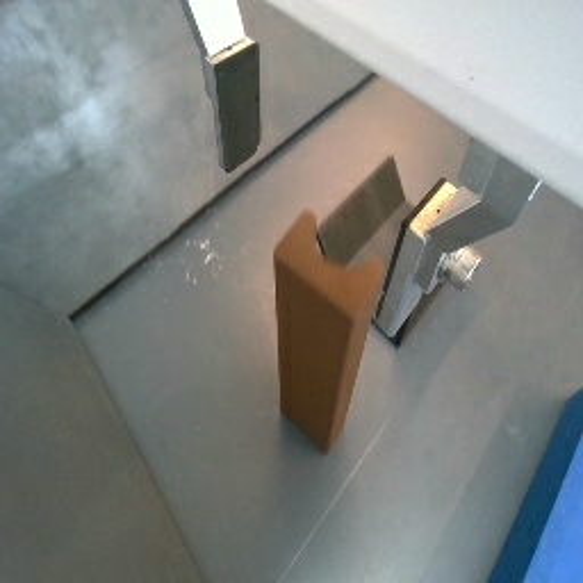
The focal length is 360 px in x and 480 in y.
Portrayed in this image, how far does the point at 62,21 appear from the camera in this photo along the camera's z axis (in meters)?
0.33

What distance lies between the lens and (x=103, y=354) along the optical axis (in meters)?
0.32

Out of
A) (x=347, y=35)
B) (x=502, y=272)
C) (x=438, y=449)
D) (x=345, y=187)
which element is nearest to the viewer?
(x=347, y=35)

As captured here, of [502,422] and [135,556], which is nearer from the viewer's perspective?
[135,556]

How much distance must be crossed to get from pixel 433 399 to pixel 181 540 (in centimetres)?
21.4

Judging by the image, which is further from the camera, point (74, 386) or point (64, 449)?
point (74, 386)

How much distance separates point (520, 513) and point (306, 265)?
22.2 cm

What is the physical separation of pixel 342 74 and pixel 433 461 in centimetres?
38.3

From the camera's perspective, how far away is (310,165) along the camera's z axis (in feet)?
1.42

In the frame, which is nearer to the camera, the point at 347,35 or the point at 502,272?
the point at 347,35

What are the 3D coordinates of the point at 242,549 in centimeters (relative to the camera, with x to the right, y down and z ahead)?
(-3.0, 13.6, 25.1)

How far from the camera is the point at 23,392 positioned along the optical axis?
247 mm

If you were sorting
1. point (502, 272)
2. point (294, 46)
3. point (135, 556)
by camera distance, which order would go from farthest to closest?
point (294, 46) → point (502, 272) → point (135, 556)

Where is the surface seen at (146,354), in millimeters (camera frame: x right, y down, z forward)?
(-124, 41, 321)

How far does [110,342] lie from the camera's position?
1.070 feet

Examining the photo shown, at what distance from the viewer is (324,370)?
0.666ft

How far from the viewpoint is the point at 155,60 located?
0.36m

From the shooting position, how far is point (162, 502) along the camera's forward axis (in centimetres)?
25.8

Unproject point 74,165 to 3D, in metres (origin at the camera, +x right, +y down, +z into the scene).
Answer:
(-0.197, -0.091, 0.331)

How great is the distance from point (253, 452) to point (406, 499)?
119mm

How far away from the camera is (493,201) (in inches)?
3.41

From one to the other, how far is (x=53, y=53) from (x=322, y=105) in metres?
0.30

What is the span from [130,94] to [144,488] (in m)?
0.28
